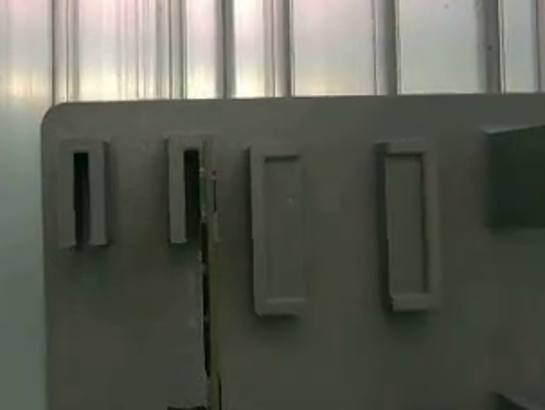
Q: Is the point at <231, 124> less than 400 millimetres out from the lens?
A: yes
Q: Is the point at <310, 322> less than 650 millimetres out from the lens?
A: yes
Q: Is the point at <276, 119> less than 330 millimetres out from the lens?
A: yes
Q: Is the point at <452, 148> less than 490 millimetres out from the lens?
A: yes
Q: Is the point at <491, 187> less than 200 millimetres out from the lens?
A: no
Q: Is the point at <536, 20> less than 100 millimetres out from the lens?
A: no
